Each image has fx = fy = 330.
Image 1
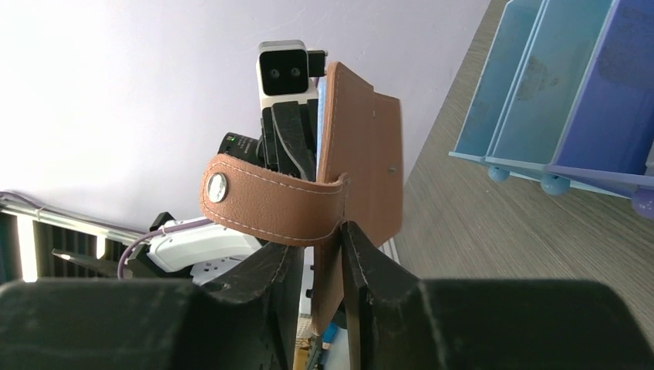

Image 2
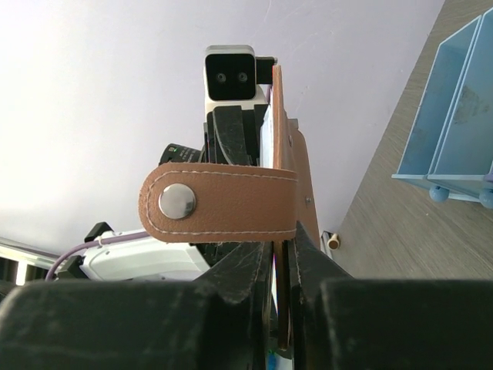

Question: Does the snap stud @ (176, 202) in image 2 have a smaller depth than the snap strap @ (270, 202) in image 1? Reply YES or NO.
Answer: YES

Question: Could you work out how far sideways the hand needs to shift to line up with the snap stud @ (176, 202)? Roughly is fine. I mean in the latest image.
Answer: left 24 mm

